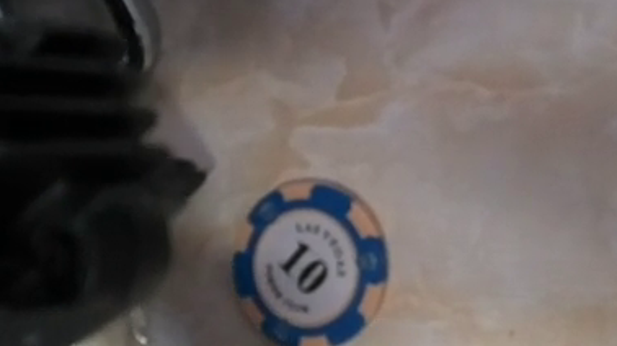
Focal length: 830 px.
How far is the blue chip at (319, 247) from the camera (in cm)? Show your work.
Physical size ≈ 4.1 cm
Edge pixels: (284, 345), (341, 189)
Size in pixels = √((341 − 284)² + (345 − 189)²) = 166 px
Depth = focal length × physical size / size in pixels = 830 × 4.1 / 166 = 20.5 cm
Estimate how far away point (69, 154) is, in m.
0.077
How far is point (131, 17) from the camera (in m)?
0.199
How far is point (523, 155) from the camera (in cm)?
18.2
